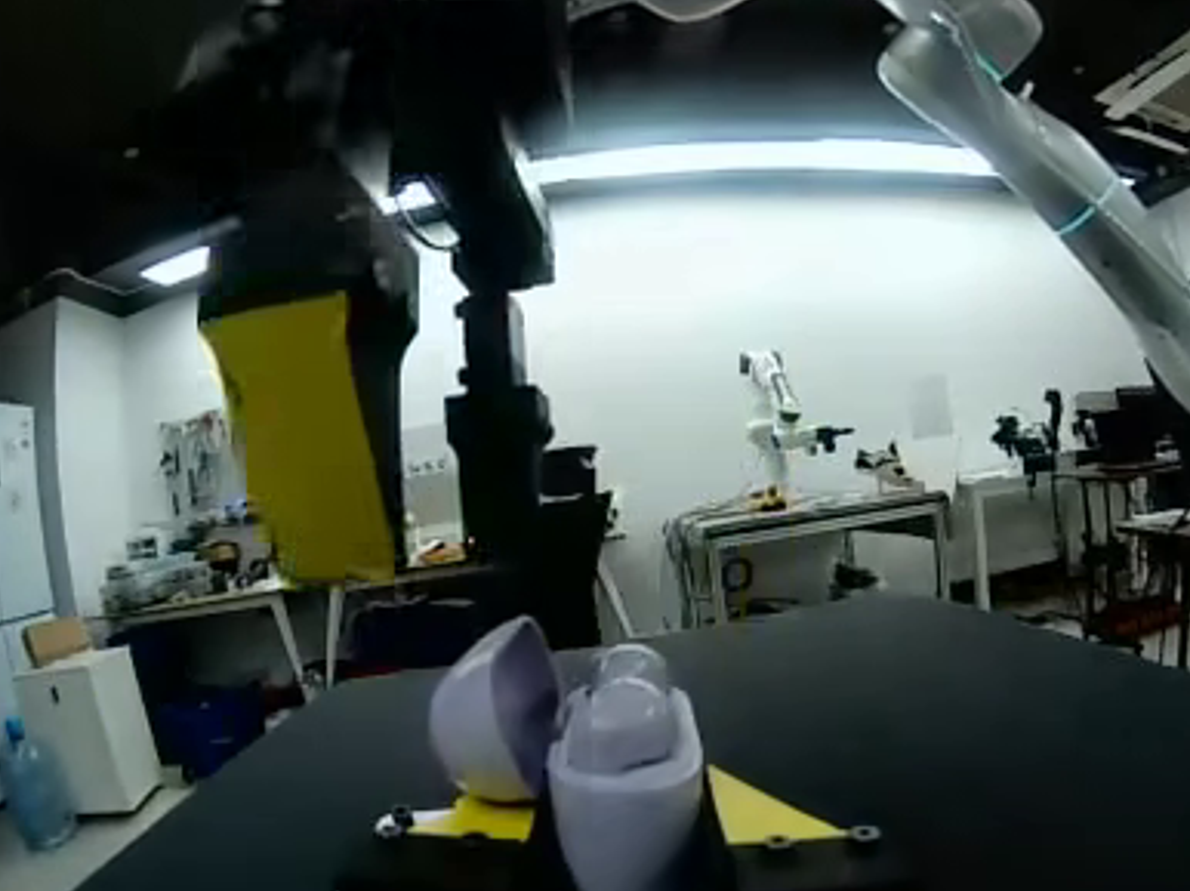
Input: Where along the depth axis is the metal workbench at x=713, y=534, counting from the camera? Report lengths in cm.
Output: The metal workbench at x=713, y=534 is at a depth of 231.8 centimeters.
